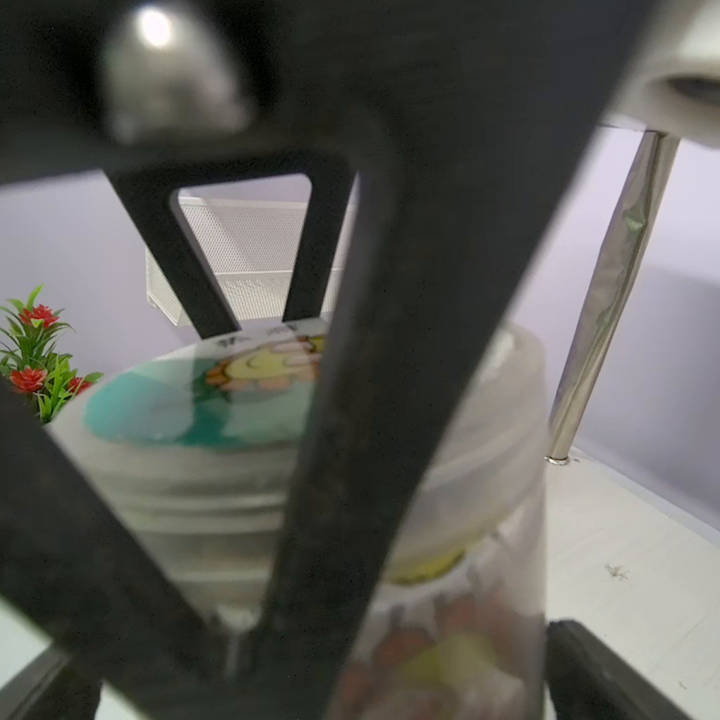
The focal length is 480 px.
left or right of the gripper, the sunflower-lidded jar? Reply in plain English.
Pretty sure it's right.
